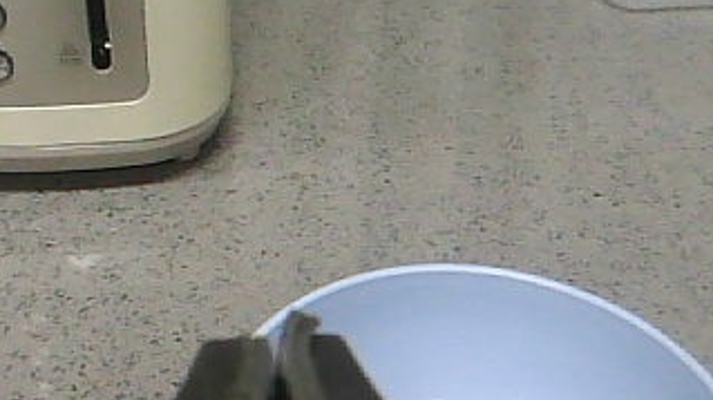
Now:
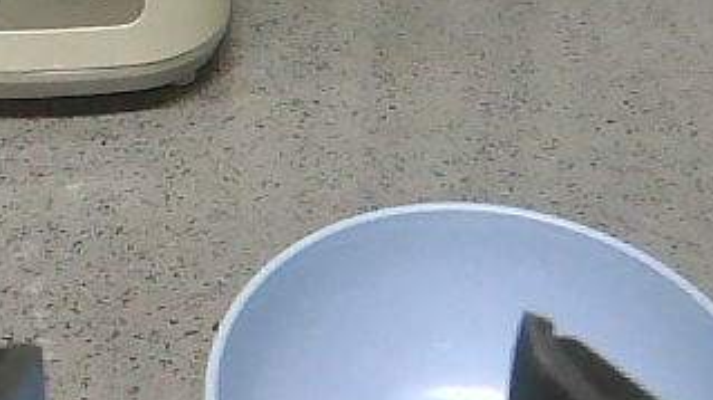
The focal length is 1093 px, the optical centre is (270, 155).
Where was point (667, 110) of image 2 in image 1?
[651, 184]
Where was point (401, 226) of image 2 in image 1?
[395, 287]
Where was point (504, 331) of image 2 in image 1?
[497, 389]
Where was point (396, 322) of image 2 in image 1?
[392, 381]
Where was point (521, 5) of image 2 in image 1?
[511, 86]
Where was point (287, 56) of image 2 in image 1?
[286, 134]
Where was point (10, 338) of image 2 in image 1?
out of view
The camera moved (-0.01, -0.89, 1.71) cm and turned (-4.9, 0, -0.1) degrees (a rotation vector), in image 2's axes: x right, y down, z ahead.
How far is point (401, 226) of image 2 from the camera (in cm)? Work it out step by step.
In image 1: (395, 287)
Lens distortion: small
Corrected for the turn = (395, 287) rotated by (4.9, 0, 0.1) degrees = (394, 193)
Disparity in y = 193 − 226 = -33 px
Pixels from centre = 193 − 155 = 38 px
Depth = (focal length × move down − pixels from centre × move ahead) ÷ disparity = (1093 × (-0.89) − 38 × 1.71) ÷ (-33) = (-972.77 − 64.98) ÷ (-33) = -1037.75 ÷ (-33) = 31.4 cm
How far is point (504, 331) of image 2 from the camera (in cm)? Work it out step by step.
In image 1: (497, 389)
Lens distortion: small
Corrected for the turn = (497, 389) rotated by (4.9, 0, 0.1) degrees = (493, 293)
Disparity in y = 293 − 331 = -38 px
Pixels from centre = 293 − 155 = 138 px
Depth = (focal length × move down − pixels from centre × move ahead) ÷ disparity = (1093 × (-0.89) − 138 × 1.71) ÷ (-38) = (-972.77 − 235.98) ÷ (-38) = -1208.75 ÷ (-38) = 31.8 cm
